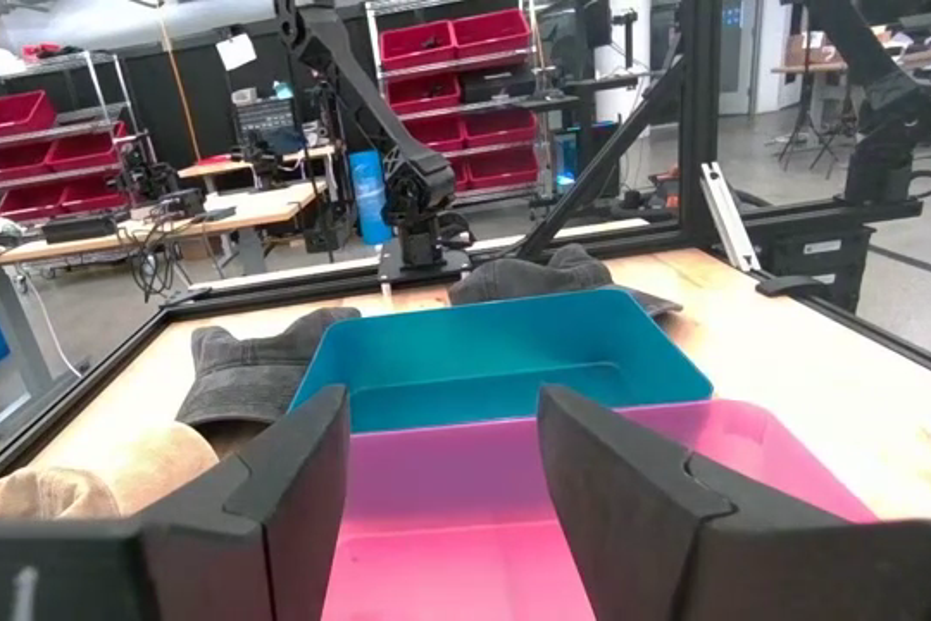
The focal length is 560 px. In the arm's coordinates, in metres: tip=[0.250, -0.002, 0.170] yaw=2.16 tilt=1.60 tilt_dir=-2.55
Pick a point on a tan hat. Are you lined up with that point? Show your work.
Tan hat: at (64, 492)
Spot straight below the gripper: below the picture
Error right in the picture ~ -0.247 m
Error up in the picture ~ 0.205 m
Picture right, in the arm's axes = (cos(yaw), sin(yaw)) = (cos(2.16), sin(2.16)) = (-0.556, 0.831)
Picture up, in the arm's axes = (-sin(yaw), cos(yaw)) = (-0.831, -0.556)
Move = error right * picture right + error up * picture up = -0.247 * (-0.556, 0.831) + 0.205 * (-0.831, -0.556) = (-0.033, -0.319) m
New position = tip + move = (0.250, -0.002) + (-0.033, -0.319) = (0.217, -0.321) m
Length of the move = sqrt((-0.033)**2 + (-0.319)**2) = 0.321 m
Lined up (within 0.02 m)? 0.321 >= 0.02, so no
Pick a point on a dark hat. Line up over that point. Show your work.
Dark hat: at (245, 371)
Spot straight below the gripper: below the picture
Error right in the picture ~ -0.166 m
Error up in the picture ~ 0.358 m
Picture right, in the arm's axes = (cos(yaw), sin(yaw)) = (cos(2.16), sin(2.16)) = (-0.556, 0.831)
Picture up, in the arm's axes = (-sin(yaw), cos(yaw)) = (-0.831, -0.556)
Move = error right * picture right + error up * picture up = -0.166 * (-0.556, 0.831) + 0.358 * (-0.831, -0.556) = (-0.205, -0.337) m
New position = tip + move = (0.250, -0.002) + (-0.205, -0.337) = (0.045, -0.339) m
Length of the move = sqrt((-0.205)**2 + (-0.337)**2) = 0.394 m
Lined up before moving (within 0.02 m)? 0.394 >= 0.02, so no
